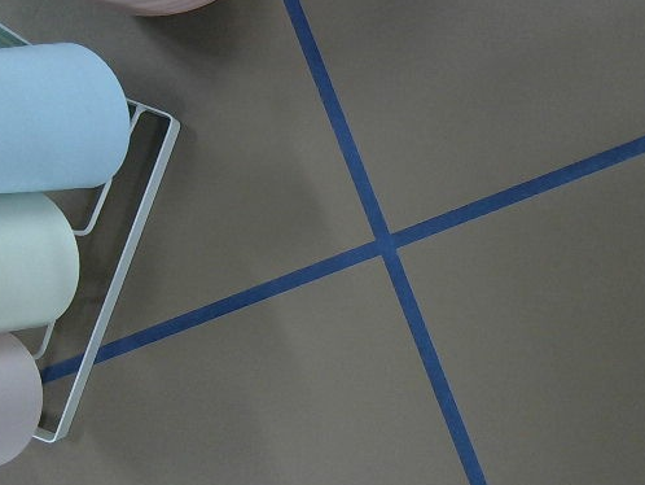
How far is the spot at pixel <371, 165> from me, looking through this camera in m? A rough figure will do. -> 0.39
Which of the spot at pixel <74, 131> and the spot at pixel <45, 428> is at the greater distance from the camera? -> spot at pixel <45, 428>
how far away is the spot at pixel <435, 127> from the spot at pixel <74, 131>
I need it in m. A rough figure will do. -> 0.22
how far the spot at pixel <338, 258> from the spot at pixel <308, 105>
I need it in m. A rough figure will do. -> 0.10
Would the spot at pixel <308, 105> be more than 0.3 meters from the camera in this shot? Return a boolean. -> true
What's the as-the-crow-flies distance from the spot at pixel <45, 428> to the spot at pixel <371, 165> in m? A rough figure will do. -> 0.28
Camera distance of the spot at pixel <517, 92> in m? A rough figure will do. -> 0.38
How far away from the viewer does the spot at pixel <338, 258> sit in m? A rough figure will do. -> 0.39
